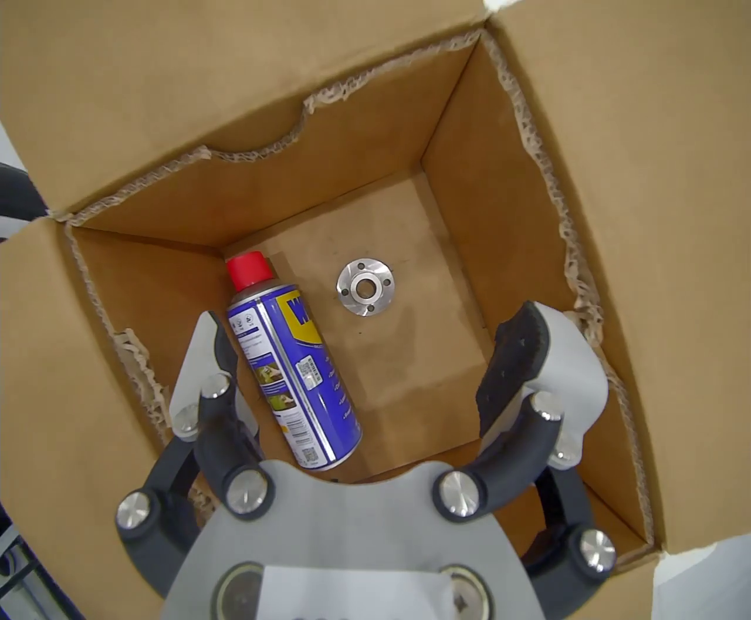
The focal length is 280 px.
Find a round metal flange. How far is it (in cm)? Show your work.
Position in the image: (366, 280)
Edges: (359, 259), (372, 314)
Apparent size = √((372 - 359)² + (314 - 259)²) = 57 px
Real size ≈ 5.5 cm
Distance from the camera = focal length · real size / apparent size = 280 · 5.5 / 57 = 27.0 cm
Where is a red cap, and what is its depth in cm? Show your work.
Position in the image: (249, 268)
Edges: (231, 276), (266, 262)
Apparent size = √((266 - 231)² + (276 - 262)²) = 38 px
Real size ≈ 3.1 cm
Distance from the camera = focal length · real size / apparent size = 280 · 3.1 / 38 = 22.8 cm
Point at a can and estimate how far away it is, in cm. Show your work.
Position in the image: (277, 334)
Edges: (240, 255), (338, 463)
Apparent size = √((338 - 240)² + (463 - 255)²) = 230 px
Real size ≈ 19.1 cm
Distance from the camera = focal length · real size / apparent size = 280 · 19.1 / 230 = 23.3 cm
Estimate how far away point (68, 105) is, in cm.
11.4
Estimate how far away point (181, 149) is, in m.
0.126
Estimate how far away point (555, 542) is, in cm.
6.2
